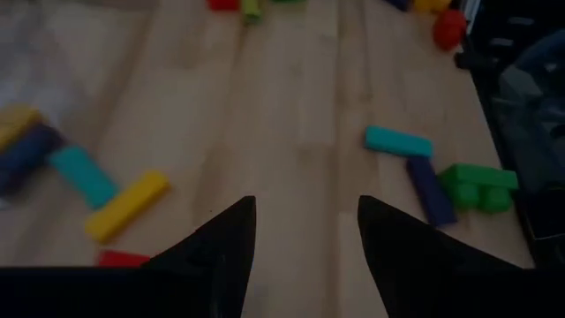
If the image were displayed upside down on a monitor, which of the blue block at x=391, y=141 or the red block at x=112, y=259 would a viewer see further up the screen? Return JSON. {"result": "the red block"}
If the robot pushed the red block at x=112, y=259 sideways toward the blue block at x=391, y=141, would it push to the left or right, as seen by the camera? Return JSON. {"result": "right"}
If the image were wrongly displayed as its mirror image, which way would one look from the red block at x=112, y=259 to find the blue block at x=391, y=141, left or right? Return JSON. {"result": "left"}
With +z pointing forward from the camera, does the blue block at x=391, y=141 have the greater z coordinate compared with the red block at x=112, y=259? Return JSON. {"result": "yes"}
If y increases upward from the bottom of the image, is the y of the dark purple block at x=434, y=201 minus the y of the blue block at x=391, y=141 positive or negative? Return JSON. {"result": "negative"}
